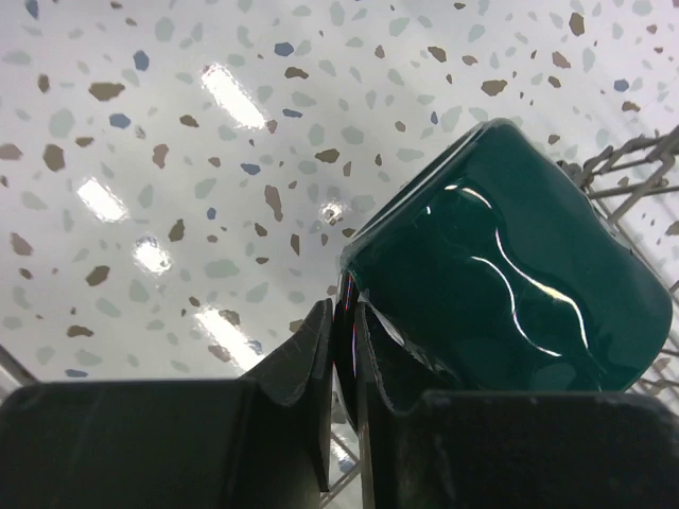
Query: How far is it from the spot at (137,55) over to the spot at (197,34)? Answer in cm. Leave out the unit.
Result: 5.1
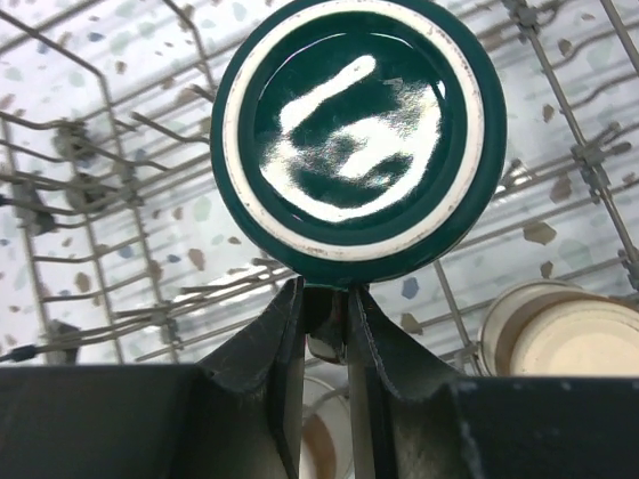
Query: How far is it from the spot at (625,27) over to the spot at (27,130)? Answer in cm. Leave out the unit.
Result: 50.1
